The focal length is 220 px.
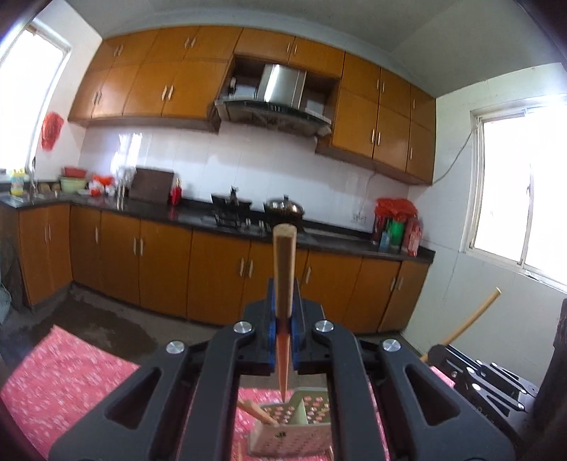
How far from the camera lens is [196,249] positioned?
1292mm

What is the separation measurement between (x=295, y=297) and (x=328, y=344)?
0.108ft

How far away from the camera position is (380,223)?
1.912m

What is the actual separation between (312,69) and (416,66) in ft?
3.304

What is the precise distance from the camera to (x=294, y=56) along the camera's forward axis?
1.327 metres

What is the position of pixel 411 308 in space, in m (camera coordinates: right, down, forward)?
(1.176, 0.702, 1.642)

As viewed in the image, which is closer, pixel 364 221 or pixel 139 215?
pixel 139 215

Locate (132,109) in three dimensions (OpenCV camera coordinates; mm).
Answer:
(-1190, -975, 1225)

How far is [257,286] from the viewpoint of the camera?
1392mm

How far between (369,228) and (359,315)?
2.930 feet

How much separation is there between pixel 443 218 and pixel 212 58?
233.2 cm

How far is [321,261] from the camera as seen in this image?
4.670 ft

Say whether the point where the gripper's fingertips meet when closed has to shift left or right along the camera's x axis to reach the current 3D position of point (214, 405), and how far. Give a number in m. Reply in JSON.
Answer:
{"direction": "left", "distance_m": 0.018}

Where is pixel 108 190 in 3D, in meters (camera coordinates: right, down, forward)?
(-1.603, -0.375, 1.522)

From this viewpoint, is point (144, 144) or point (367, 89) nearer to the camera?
point (367, 89)

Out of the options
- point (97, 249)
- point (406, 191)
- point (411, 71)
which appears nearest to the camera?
point (97, 249)

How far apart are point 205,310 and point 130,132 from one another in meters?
1.791

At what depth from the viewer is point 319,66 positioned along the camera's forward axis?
4.497 ft

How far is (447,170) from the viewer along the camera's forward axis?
4.906 ft

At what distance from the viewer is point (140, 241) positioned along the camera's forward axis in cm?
122.5

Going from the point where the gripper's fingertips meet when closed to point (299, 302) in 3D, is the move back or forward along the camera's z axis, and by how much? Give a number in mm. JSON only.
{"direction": "back", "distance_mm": 35}

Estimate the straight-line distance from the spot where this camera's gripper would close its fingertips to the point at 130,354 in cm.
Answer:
135.6

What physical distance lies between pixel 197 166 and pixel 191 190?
221 mm

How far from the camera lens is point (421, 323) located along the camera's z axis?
1.511 meters

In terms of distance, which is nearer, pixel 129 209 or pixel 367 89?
pixel 129 209

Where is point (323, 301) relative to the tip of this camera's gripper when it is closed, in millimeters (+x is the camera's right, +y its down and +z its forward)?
(293, 468, 1353)

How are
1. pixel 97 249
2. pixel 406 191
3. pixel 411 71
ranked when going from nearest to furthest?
pixel 97 249 < pixel 411 71 < pixel 406 191
